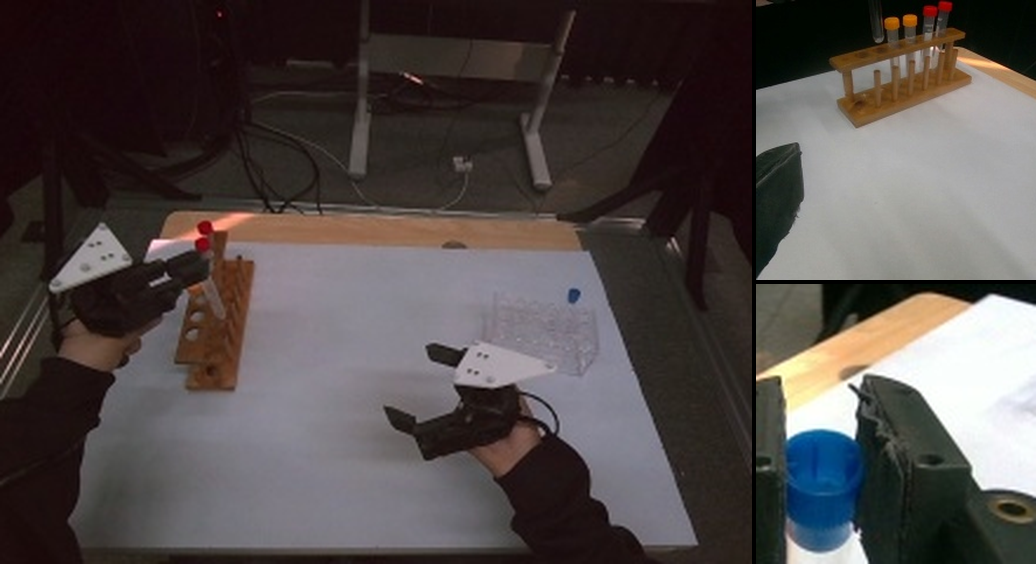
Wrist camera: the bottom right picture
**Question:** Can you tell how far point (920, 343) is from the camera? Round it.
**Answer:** 63 centimetres

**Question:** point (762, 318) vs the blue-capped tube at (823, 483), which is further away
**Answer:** Point (762, 318)

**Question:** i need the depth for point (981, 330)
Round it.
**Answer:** 67 centimetres

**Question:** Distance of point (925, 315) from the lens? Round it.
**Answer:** 75 centimetres

